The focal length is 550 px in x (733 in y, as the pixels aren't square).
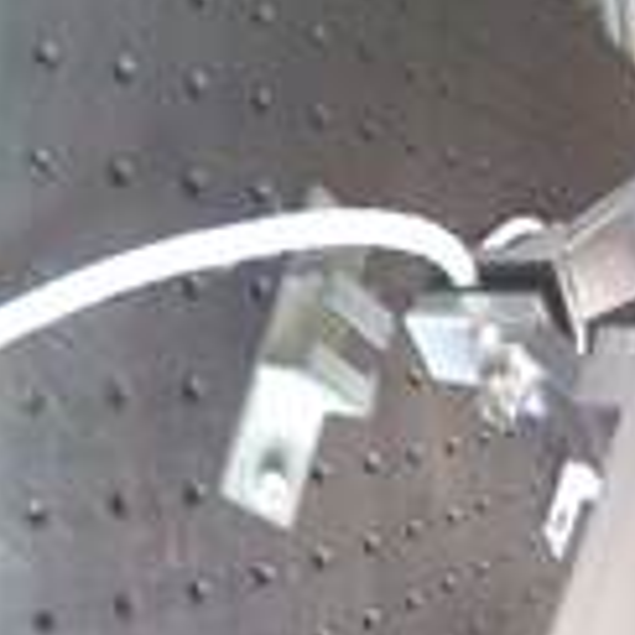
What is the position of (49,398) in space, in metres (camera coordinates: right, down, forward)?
(-0.077, 0.017, 0.147)

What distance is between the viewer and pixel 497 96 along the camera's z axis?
0.28 meters

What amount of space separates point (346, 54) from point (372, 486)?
132mm

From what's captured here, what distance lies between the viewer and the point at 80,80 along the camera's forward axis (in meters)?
0.15

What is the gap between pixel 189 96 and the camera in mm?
174

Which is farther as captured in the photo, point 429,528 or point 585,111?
point 585,111

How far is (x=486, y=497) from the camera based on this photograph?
266mm

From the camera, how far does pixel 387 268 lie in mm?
227

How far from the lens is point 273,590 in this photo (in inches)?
7.50

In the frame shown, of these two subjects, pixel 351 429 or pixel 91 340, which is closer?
pixel 91 340

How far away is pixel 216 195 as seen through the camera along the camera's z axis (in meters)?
0.18

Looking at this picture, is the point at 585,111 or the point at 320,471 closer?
the point at 320,471

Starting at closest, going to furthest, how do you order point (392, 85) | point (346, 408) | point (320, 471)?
1. point (346, 408)
2. point (320, 471)
3. point (392, 85)

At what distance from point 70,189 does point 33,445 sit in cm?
5.7

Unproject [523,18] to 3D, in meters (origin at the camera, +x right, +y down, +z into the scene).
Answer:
(0.123, -0.135, 0.300)

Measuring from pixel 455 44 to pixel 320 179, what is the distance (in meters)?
0.11

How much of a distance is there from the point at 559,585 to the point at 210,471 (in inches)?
9.83

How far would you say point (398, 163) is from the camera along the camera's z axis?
0.23 metres

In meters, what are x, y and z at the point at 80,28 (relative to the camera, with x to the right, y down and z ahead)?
(-0.073, -0.067, 0.152)

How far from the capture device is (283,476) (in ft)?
0.62

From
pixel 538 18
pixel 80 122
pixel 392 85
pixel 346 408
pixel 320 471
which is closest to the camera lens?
pixel 80 122

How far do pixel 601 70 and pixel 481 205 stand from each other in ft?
0.63

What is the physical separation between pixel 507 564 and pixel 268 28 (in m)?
0.23
